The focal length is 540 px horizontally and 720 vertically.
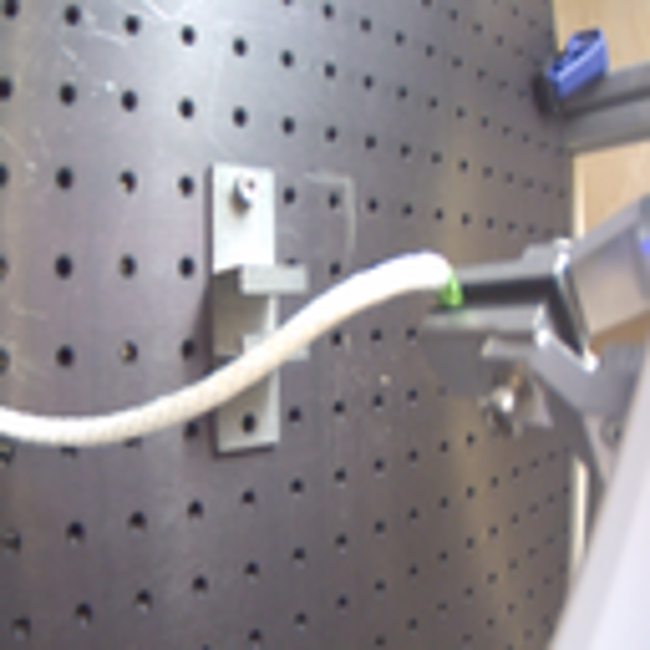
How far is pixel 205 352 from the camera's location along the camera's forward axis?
21.1cm

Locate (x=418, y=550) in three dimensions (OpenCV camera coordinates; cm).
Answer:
(4.9, 9.3, 28.4)

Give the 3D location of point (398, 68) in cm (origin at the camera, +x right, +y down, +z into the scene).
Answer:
(3.8, -10.7, 27.7)

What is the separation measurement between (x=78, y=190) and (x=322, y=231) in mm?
111

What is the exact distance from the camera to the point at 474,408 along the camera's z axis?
1.025 ft

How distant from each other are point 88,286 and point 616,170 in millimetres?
429

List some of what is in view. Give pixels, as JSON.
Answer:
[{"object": "white cable", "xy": [271, 352]}, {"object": "grey fixture clip", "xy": [251, 302]}]

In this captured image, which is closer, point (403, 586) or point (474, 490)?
point (403, 586)

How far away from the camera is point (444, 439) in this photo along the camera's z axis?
0.970 feet

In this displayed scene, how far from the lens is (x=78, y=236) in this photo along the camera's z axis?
0.180 meters

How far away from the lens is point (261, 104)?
0.742 ft

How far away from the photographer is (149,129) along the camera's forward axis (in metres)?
0.196

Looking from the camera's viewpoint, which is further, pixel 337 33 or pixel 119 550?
pixel 337 33

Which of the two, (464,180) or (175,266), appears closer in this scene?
(175,266)

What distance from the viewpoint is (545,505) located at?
367 millimetres

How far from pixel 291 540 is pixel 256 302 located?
8.3cm

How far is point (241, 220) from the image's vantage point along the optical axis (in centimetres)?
21.7

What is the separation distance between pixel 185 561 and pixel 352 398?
0.322 feet
